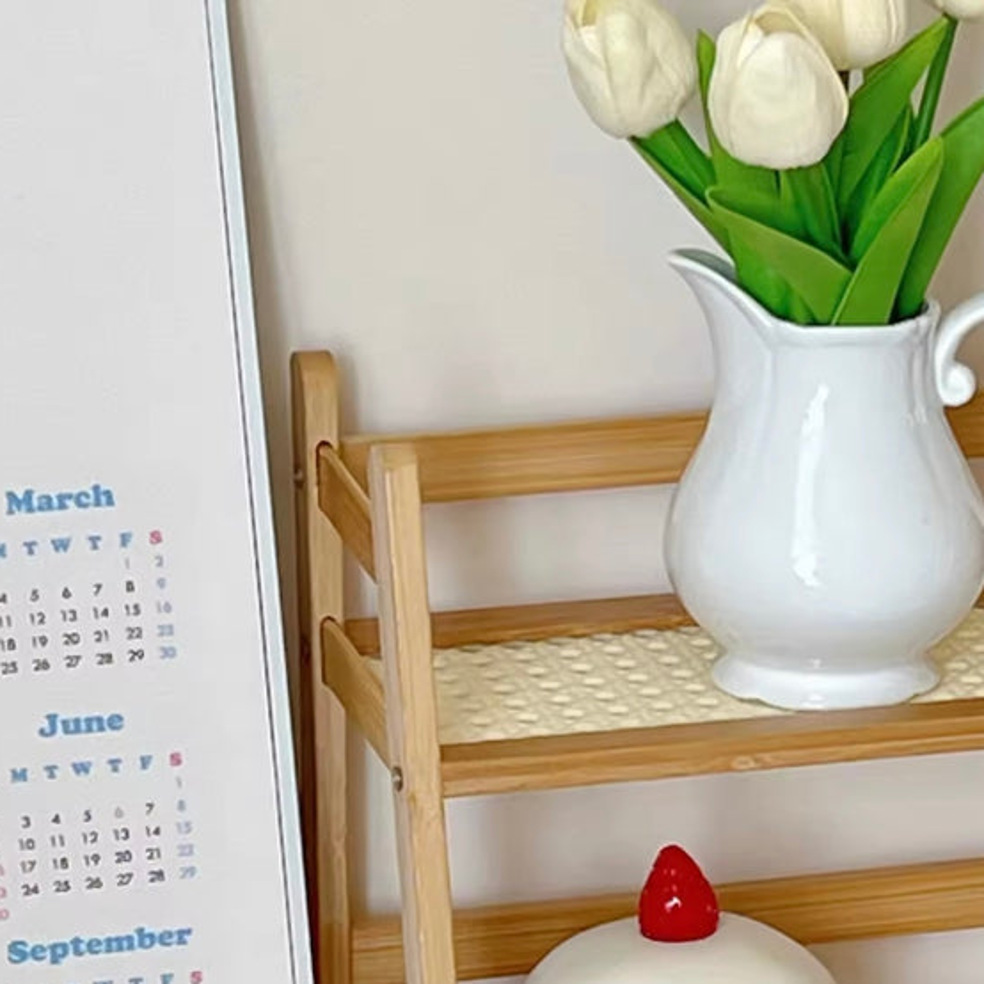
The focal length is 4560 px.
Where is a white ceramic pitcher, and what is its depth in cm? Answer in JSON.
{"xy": [846, 494], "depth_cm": 130.2}
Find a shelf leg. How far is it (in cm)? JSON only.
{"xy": [432, 970], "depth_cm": 128.5}
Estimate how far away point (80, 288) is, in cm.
131.5
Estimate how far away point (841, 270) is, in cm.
129.6
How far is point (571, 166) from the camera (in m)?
1.407
